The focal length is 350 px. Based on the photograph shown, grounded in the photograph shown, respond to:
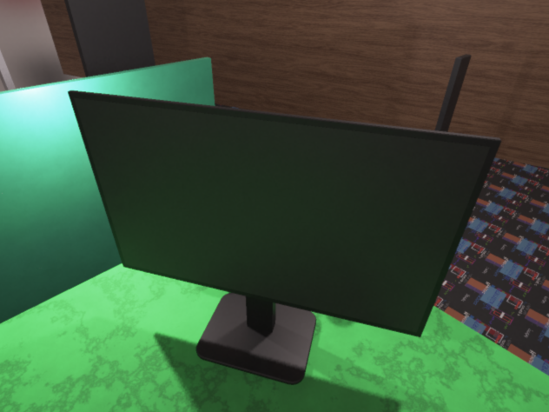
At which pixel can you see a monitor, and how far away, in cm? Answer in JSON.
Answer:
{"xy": [282, 216], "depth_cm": 53.3}

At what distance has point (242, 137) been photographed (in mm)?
477

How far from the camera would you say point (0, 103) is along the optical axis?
0.752 meters

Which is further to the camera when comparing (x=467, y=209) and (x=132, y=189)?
(x=132, y=189)

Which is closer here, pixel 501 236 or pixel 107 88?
pixel 107 88

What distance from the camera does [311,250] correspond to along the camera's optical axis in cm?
55.4

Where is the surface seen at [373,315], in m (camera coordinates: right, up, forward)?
(0.169, -0.186, 0.595)

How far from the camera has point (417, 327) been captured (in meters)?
0.582

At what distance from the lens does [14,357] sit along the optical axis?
67.7 cm

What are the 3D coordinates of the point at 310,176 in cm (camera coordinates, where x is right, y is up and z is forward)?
(5.0, 4.0, 48.1)

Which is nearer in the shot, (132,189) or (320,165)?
(320,165)

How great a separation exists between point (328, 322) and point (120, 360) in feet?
1.396

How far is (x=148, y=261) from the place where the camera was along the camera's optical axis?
68.6cm

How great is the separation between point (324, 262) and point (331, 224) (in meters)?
0.078

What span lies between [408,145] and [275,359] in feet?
1.550

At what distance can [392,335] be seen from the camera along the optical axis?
28.71 inches

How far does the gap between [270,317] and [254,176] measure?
1.062ft

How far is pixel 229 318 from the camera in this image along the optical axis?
0.747 m
